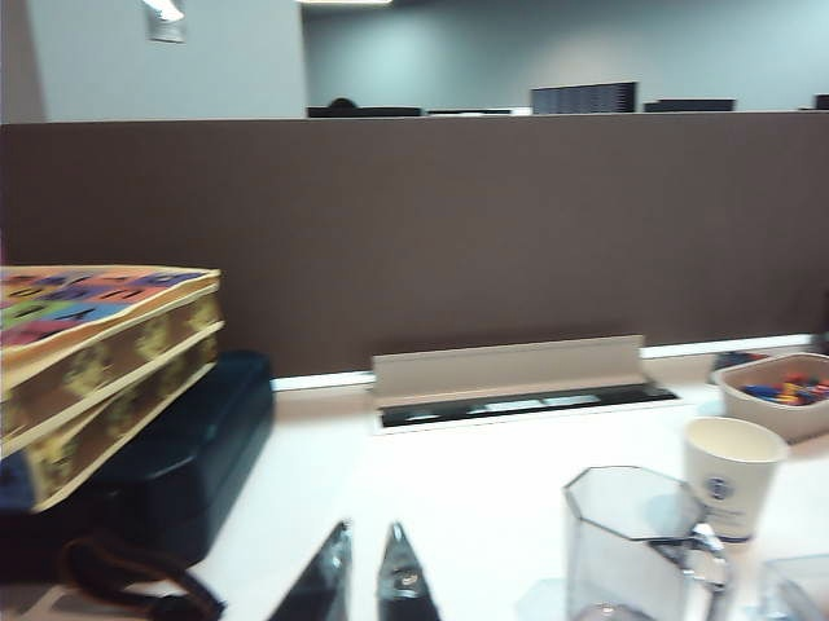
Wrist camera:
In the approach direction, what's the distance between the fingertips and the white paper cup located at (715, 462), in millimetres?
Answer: 264 mm
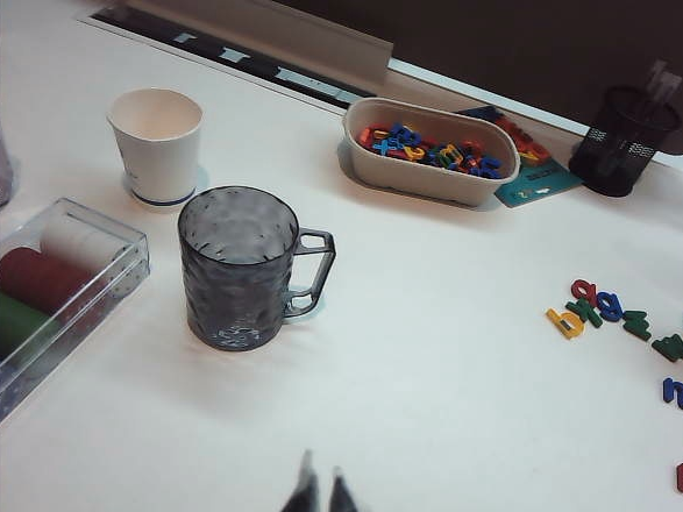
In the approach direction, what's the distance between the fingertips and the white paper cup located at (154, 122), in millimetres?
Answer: 395 mm
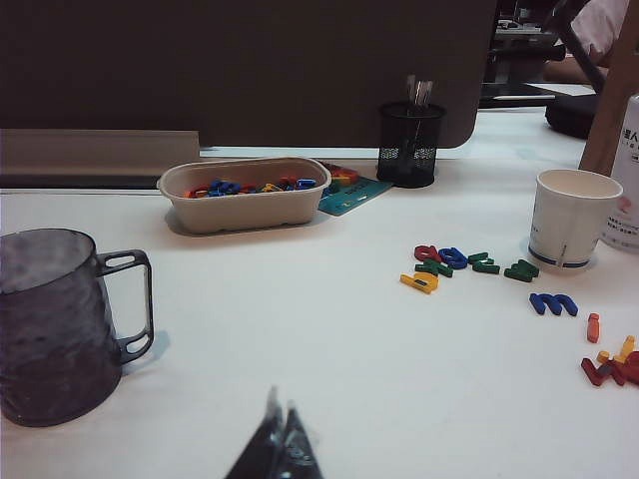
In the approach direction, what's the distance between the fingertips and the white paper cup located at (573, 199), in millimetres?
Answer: 291 mm
